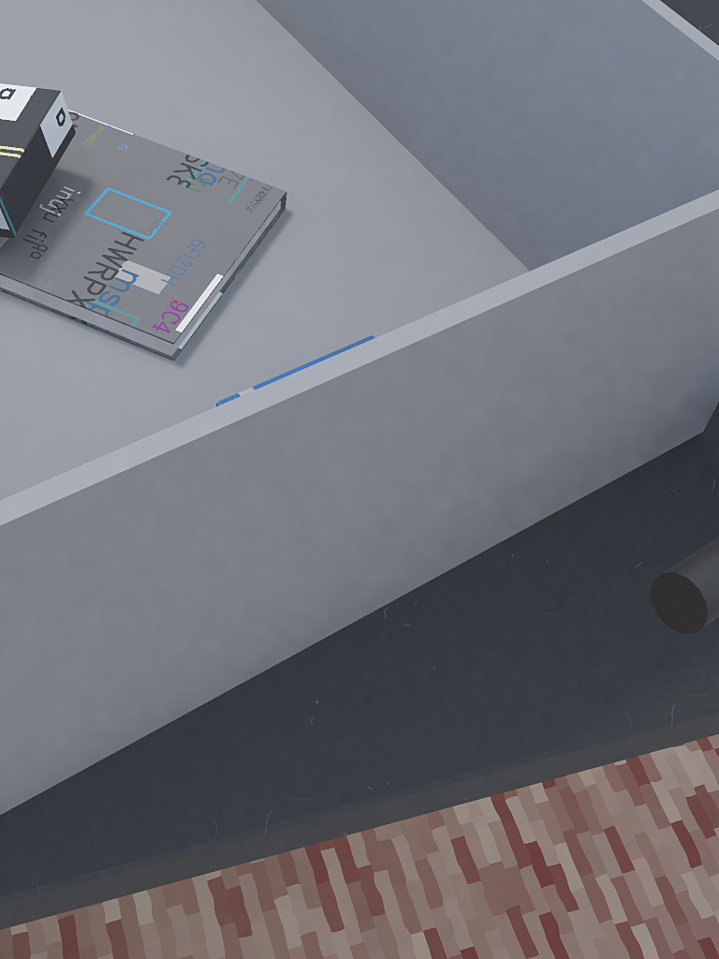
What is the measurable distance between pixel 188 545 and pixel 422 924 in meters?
1.038

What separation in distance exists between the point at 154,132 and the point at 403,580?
1.049ft

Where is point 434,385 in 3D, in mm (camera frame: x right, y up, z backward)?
(25, 31, -413)

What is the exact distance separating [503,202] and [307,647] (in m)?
0.275

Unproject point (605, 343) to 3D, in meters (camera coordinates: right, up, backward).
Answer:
(0.092, 0.051, -0.467)

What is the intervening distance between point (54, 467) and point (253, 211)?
7.18 inches

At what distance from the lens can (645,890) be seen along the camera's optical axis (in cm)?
137.0

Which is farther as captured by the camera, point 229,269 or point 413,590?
point 229,269

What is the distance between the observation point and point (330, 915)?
1.315 metres

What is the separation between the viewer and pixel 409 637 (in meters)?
0.518

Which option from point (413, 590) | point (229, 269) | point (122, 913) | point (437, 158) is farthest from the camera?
point (122, 913)

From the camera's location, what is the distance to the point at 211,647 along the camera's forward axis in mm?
456

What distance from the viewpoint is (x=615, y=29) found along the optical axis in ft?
1.762

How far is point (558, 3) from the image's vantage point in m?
0.559

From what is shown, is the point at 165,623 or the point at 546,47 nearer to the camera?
the point at 165,623

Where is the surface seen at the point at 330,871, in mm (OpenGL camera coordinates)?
(-32, -423, -1343)

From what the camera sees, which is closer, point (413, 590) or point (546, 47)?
point (413, 590)

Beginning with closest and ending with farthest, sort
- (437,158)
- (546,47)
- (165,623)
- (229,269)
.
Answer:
(165,623) < (546,47) < (229,269) < (437,158)

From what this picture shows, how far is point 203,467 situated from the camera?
0.366 m

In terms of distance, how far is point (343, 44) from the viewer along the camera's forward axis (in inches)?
28.25

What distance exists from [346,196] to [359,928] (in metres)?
0.891

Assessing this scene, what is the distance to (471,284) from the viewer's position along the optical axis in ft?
2.120

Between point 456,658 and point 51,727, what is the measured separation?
17.1 centimetres
